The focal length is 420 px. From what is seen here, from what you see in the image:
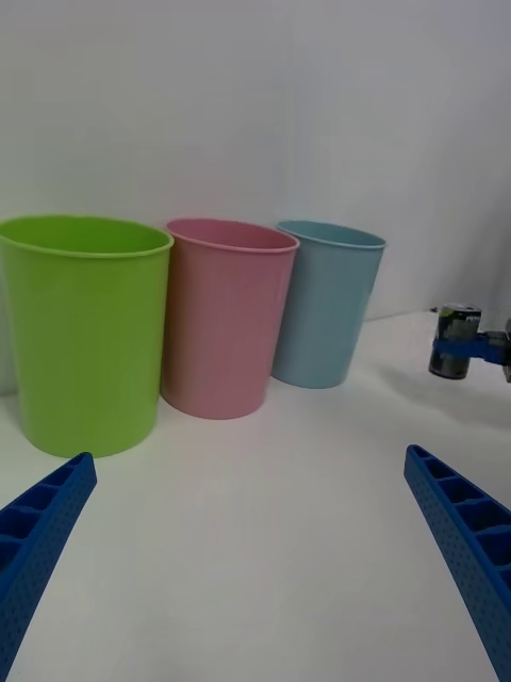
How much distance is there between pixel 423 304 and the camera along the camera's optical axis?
1.052m

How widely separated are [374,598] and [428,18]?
2.744 ft

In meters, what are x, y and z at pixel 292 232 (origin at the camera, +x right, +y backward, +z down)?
(0.058, -0.629, -0.166)

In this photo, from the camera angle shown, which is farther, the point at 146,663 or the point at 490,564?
the point at 146,663

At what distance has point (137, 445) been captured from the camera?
0.465 m

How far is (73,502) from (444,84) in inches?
36.20

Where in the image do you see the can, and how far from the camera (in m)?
[457,339], 0.637 m

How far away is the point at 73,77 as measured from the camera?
43.3 cm

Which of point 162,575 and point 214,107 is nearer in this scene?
point 162,575

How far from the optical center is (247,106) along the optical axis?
558 millimetres

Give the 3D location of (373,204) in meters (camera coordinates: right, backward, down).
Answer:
(0.224, -0.784, -0.262)

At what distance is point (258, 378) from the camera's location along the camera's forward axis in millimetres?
539

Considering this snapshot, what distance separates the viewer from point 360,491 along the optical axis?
0.445 m

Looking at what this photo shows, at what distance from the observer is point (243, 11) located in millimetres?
501

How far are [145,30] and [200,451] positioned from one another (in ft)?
1.535

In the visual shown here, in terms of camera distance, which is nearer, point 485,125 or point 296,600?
point 296,600

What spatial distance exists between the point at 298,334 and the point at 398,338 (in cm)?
36.3

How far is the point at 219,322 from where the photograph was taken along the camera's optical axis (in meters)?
0.475
